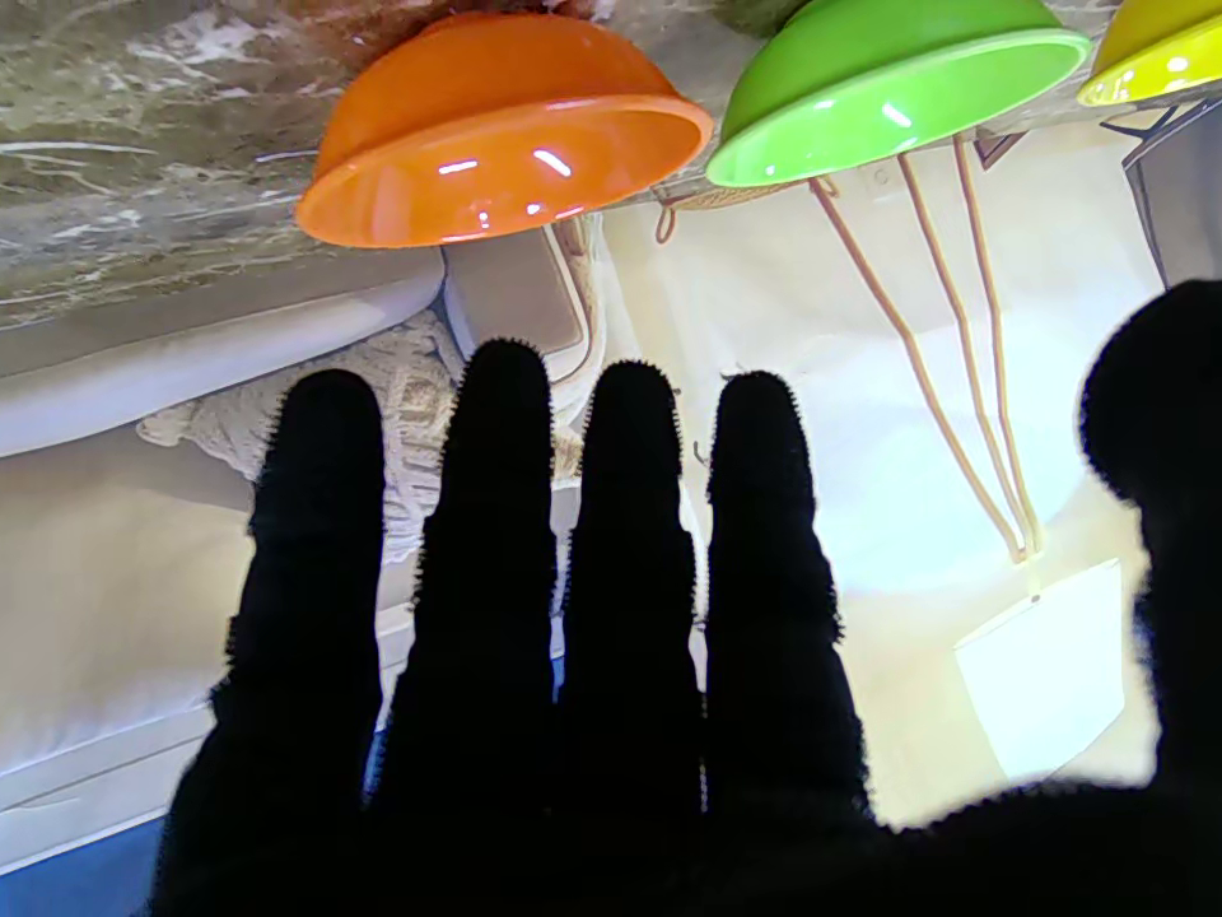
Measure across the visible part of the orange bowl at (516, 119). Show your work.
Physical size: about 10.8 cm
Edge pixels: (320, 147), (681, 96)
Size in the image = sqrt((681 - 320)^2 + (147 - 96)^2) = 365 px
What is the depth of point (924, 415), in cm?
68.3
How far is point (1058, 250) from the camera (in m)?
0.769
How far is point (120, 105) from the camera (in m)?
0.223
